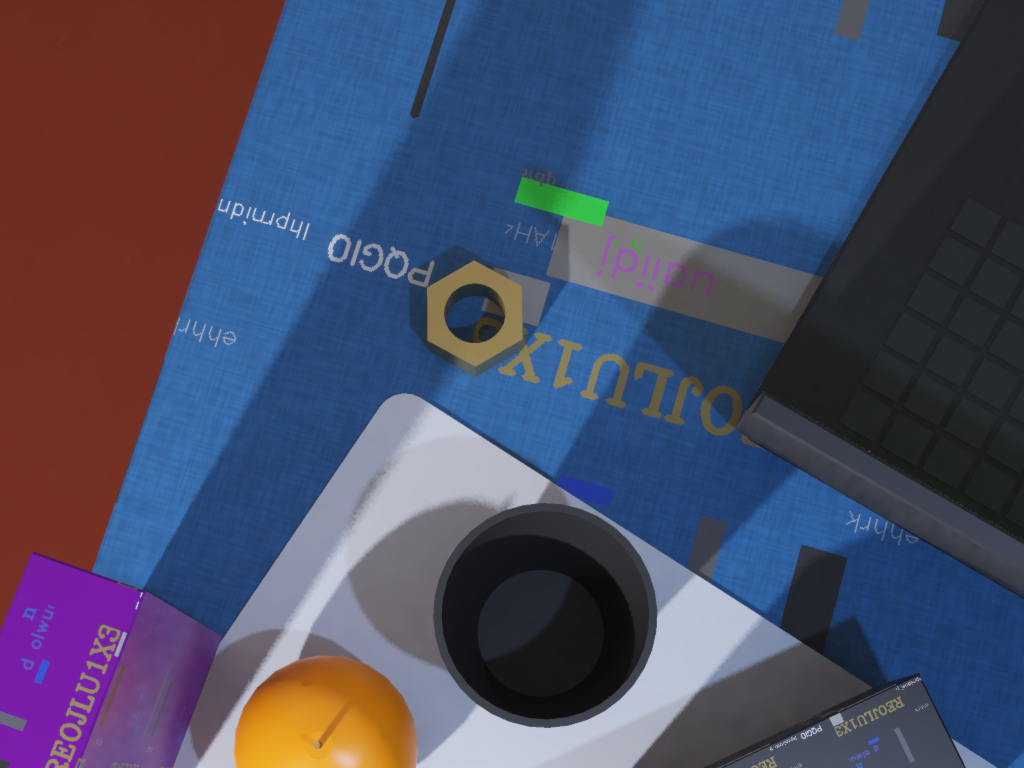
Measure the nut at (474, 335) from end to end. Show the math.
Actual span ≈ 4.7 cm
Edges: (473, 261), (476, 376)
Span in the image = √((476 − 473)² + (376 − 261)²) = 115 px
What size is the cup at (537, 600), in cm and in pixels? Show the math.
Actual span ≈ 8.0 cm
Edges: (495, 515), (595, 715)
Span in the image = √((595 − 495)² + (715 − 515)²) = 224 px
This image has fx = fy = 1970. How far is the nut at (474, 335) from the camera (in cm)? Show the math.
Depth = focal length × actual span ÷ span in the image = 1970 × 4.7 ÷ 115 = 80.5 cm
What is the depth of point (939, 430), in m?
0.799
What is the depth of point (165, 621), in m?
0.665
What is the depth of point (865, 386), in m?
0.802
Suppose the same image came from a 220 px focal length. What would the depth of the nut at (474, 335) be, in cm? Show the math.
Depth = focal length × actual span ÷ span in the image = 220 × 4.7 ÷ 115 = 9.0 cm
